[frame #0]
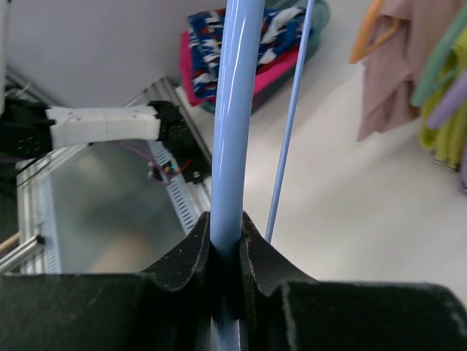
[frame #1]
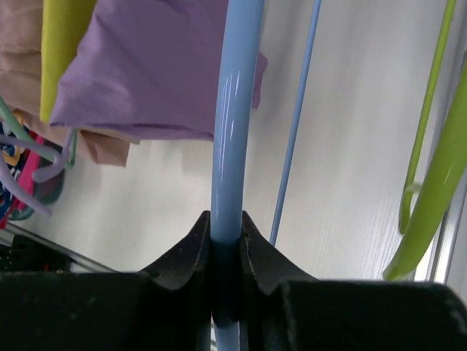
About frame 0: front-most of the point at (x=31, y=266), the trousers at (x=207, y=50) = the trousers at (x=207, y=50)
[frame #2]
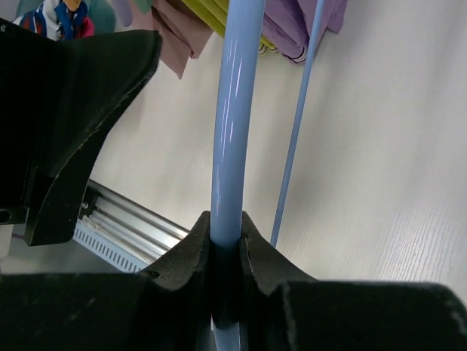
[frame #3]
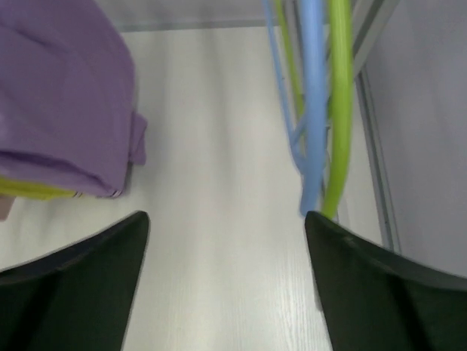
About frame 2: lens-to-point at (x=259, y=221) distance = 19.0 inches
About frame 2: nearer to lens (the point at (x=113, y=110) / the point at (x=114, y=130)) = the point at (x=113, y=110)
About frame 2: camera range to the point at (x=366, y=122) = 17.1 inches
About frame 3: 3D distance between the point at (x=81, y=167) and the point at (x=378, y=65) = 21.3 inches
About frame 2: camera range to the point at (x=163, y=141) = 22.6 inches
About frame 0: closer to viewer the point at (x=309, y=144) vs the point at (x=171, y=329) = the point at (x=171, y=329)
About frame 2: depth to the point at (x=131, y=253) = 22.6 inches
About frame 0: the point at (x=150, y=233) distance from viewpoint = 26.7 inches
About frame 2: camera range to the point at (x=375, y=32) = 17.5 inches
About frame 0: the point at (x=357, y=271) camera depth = 19.2 inches
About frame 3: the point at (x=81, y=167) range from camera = 12.7 inches
